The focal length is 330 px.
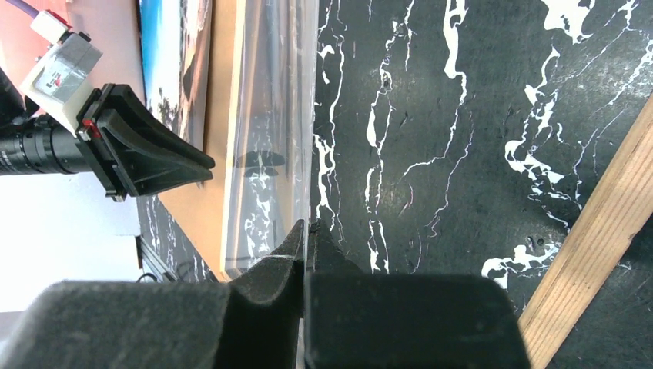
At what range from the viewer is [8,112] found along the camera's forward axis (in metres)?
0.294

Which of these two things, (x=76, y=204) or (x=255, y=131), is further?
(x=76, y=204)

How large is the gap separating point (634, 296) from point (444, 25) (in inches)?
6.52

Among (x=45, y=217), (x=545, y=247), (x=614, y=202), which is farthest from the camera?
(x=45, y=217)

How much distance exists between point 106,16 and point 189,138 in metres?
0.285

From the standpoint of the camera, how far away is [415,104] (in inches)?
8.48

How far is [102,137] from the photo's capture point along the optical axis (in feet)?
0.989

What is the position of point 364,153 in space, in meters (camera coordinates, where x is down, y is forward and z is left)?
(-0.026, 0.254, -0.029)

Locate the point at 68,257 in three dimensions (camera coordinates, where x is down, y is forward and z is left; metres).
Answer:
(0.166, 0.784, 0.613)

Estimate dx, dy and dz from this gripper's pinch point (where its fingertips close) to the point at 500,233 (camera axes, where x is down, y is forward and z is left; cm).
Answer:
(0.8, 3.9, -10.6)

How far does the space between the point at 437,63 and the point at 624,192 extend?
0.375 ft

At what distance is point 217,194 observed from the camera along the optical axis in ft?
1.483

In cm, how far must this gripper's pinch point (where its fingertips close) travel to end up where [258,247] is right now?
26.9

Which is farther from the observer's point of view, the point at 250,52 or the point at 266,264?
the point at 250,52

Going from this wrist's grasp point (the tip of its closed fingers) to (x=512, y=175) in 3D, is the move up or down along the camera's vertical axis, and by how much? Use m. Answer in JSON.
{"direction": "up", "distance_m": 0.024}

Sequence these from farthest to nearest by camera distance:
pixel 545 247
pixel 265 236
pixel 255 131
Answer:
pixel 265 236, pixel 255 131, pixel 545 247

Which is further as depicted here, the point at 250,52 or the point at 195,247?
the point at 195,247

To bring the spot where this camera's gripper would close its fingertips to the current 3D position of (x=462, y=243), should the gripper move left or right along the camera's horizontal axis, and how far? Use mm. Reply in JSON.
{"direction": "right", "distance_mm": 92}

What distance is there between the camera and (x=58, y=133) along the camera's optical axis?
12.15 inches

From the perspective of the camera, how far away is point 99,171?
32.2cm

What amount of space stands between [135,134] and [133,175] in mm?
46

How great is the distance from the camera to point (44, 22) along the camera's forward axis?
269mm

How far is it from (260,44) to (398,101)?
16.8 centimetres

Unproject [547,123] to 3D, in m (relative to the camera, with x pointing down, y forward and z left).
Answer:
(-0.032, 0.163, -0.109)

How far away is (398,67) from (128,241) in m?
0.888

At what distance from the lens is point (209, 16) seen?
0.396 meters

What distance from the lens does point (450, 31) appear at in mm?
191
